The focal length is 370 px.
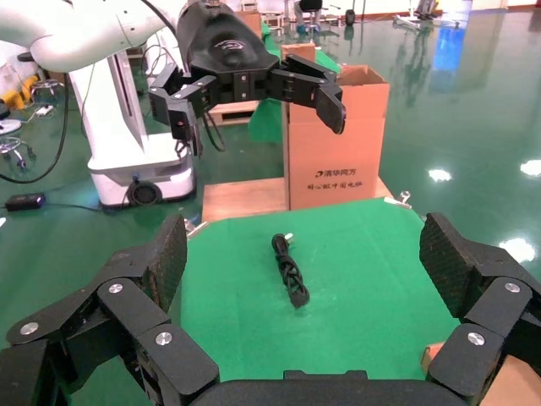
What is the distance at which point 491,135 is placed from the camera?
2576 mm

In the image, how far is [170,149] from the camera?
2.20 metres

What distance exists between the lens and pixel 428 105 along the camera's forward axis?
121.61 inches

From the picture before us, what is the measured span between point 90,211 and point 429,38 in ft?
14.70

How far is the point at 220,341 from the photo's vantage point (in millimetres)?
642

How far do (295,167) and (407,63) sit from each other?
3190 millimetres

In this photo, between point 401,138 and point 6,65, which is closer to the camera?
point 401,138

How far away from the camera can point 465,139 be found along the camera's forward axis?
255.4cm

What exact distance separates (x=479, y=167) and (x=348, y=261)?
6.164 feet

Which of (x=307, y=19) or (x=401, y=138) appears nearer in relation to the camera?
(x=401, y=138)

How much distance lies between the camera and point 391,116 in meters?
2.94

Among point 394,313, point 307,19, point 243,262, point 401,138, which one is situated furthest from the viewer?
point 307,19

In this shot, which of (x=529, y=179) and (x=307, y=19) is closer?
(x=529, y=179)

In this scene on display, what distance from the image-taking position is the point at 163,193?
2244 millimetres

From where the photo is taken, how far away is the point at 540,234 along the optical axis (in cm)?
171.8

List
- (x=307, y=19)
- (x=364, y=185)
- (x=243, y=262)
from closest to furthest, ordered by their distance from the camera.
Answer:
(x=243, y=262), (x=364, y=185), (x=307, y=19)

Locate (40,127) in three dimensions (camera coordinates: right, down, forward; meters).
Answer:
(-2.172, -0.716, 3.543)

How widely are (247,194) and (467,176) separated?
1.32m

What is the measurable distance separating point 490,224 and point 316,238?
1.38 m

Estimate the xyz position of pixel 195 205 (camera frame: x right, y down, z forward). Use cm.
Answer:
(-44.4, 1.3, 221.3)

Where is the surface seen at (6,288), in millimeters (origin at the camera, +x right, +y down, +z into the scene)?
(-1269, 409, 1792)

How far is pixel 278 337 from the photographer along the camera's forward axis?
0.64 metres

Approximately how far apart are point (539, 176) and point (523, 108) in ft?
3.59
